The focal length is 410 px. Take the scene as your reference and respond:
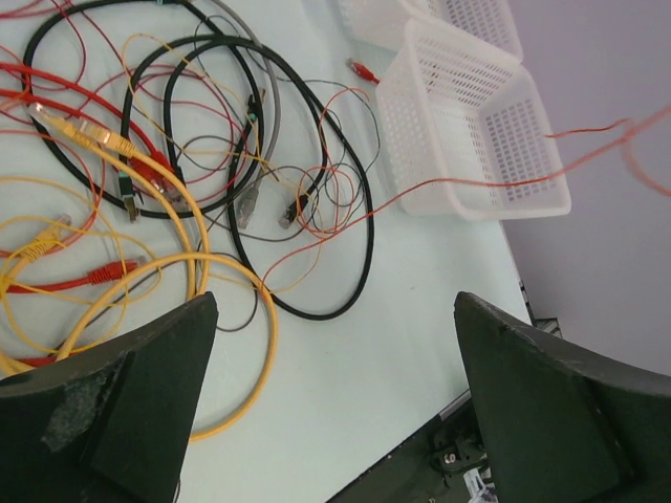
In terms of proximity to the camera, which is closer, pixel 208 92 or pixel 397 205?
pixel 208 92

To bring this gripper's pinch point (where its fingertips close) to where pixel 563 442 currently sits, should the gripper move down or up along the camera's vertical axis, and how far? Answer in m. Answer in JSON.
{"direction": "down", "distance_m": 0.019}

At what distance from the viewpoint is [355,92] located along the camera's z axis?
22.02 inches

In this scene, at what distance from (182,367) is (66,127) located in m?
0.259

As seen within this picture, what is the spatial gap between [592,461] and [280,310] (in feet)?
1.206

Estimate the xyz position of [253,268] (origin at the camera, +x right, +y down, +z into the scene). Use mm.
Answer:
(-85, 14, 406)

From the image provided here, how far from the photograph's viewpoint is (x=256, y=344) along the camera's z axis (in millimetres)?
398

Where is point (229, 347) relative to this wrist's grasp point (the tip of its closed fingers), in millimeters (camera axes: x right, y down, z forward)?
(-101, 69, 231)

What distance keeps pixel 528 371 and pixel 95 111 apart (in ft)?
1.281

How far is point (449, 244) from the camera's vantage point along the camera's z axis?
2.030ft

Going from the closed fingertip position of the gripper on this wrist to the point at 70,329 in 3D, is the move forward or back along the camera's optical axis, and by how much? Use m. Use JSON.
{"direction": "forward", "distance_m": 0.159}

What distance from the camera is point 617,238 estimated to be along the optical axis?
659 millimetres

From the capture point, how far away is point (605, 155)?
64.6 centimetres

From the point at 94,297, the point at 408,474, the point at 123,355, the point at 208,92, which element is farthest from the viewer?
the point at 408,474

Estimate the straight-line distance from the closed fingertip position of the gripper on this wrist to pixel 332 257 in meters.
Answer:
0.327

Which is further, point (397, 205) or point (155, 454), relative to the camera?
point (397, 205)

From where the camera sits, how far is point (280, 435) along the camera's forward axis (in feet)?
1.289

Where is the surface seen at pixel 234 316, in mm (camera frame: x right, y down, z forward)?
(-100, 60, 390)

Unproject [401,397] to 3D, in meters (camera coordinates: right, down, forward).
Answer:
(0.075, 0.174, 0.495)

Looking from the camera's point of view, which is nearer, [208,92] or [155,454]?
[155,454]

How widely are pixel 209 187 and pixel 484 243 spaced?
464mm

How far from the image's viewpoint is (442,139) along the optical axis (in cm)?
66.5

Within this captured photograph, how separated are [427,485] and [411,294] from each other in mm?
231

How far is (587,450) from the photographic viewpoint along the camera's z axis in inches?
2.77

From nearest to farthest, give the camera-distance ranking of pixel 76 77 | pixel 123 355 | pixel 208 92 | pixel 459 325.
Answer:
pixel 123 355
pixel 459 325
pixel 76 77
pixel 208 92

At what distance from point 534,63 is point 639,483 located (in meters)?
0.784

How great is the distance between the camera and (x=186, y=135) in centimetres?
39.7
